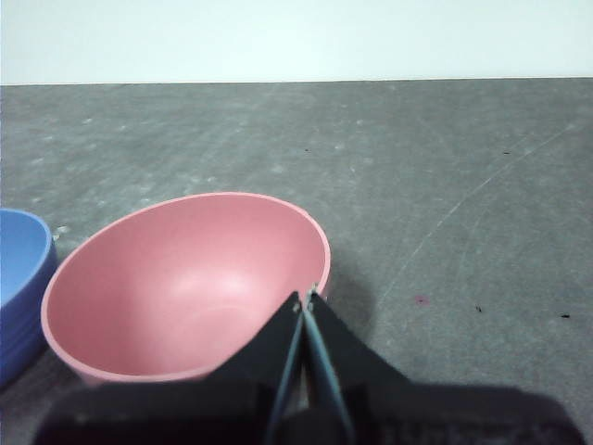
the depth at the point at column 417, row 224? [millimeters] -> Approximately 365 millimeters.
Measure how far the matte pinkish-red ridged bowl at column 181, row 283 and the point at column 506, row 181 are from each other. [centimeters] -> roughly 32.0 centimeters
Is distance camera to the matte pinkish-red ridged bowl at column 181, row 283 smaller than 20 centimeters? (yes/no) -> No.
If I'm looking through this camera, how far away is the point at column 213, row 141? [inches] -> 21.8 inches.
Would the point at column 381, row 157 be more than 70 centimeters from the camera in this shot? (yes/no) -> No.
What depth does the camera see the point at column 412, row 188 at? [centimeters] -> 41.6 centimeters or so.
